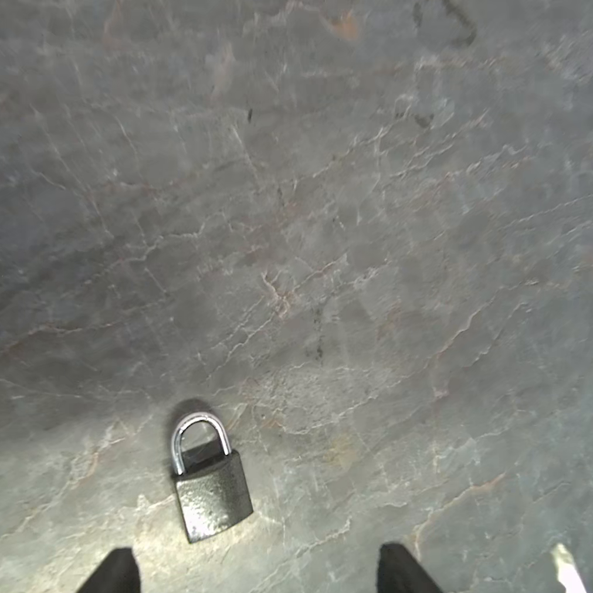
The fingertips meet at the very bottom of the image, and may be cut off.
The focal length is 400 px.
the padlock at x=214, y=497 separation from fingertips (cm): 8.1
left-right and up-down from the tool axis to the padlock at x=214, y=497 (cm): 1.4 left and 4.5 down
